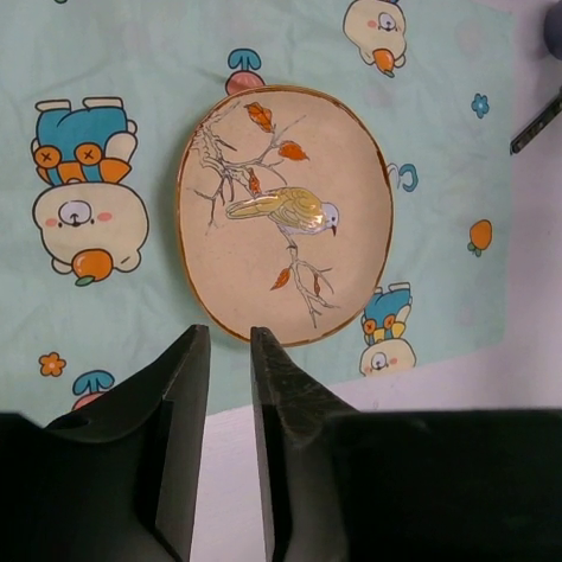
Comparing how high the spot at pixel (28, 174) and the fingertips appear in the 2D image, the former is higher.
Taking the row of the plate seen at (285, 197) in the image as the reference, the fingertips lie below it.
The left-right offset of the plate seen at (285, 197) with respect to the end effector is 1.5 in right.
